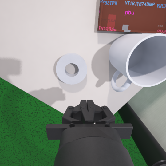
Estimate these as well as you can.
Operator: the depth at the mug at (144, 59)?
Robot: From the look of it, the mug at (144, 59) is 259 mm from the camera.
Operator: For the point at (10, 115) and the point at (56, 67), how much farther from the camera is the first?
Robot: Depth-wise, the point at (10, 115) exceeds the point at (56, 67) by 798 mm.
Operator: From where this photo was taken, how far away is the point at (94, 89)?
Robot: Measured from the camera, the point at (94, 89) is 298 mm away.
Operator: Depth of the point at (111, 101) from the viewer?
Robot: The picture puts the point at (111, 101) at a depth of 316 mm.
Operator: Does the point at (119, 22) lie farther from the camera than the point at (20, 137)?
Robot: no
